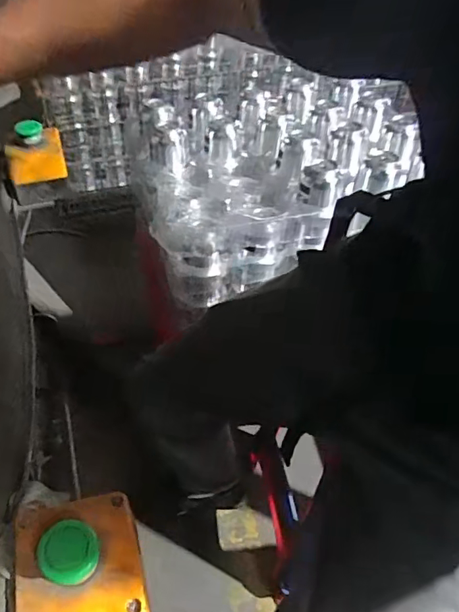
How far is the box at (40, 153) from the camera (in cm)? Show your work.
Edges: (6, 163), (64, 151)
True span ~ 7.7 cm
Span in the image = sqrt((64 - 6)**2 + (163 - 151)**2) = 59 px
Focal length ~ 490 px
Depth = focal length * true span / span in the image = 490 * 7.7 / 59 = 63.9 cm
